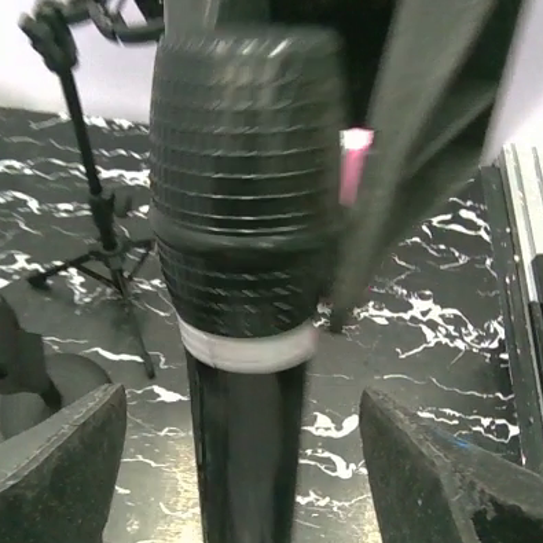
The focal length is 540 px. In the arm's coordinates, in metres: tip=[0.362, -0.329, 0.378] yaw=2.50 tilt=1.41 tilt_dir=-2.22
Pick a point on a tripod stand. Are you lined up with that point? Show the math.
Tripod stand: pixel (46, 28)
Going straight down, the gripper lands at: (241, 400)
Offset right in the image ≈ -0.118 m
Offset up in the image ≈ 0.259 m
Image right, in the arm's axes = (cos(yaw), sin(yaw)) = (cos(2.50), sin(2.50)) = (-0.801, 0.598)
Image up, in the arm's axes = (-sin(yaw), cos(yaw)) = (-0.598, -0.801)
Move = offset right * image right + offset up * image up = -0.118 * (-0.801, 0.598) + 0.259 * (-0.598, -0.801) = (-0.060, -0.278) m
Target = tip + move = (0.362, -0.329) + (-0.060, -0.278) = (0.302, -0.607) m
Length of the move = sqrt((-0.060)^2 + (-0.278)^2) = 0.284 m
Lined up (within 0.02 m)? 0.284 >= 0.02, so no
